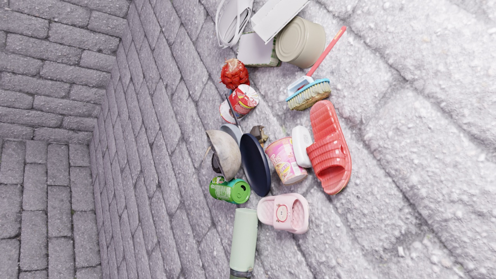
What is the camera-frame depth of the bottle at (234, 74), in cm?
119.9
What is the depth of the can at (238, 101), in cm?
119.6
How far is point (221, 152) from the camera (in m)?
1.095
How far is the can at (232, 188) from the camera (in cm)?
119.1
